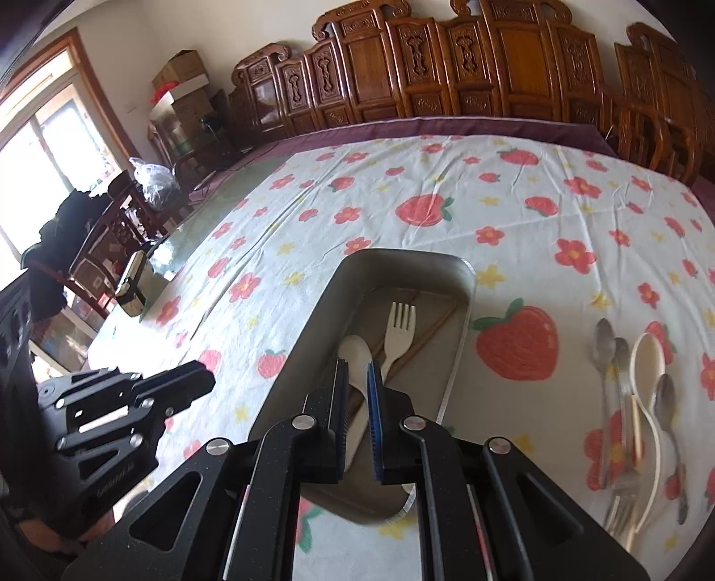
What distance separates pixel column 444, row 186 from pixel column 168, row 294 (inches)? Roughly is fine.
21

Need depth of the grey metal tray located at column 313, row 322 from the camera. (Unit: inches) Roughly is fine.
9

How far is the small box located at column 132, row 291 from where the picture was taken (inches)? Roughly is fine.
17

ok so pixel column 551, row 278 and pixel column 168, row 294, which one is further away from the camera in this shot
pixel column 168, row 294

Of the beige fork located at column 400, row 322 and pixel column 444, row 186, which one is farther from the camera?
pixel column 444, row 186

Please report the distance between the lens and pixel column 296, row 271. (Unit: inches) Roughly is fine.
14

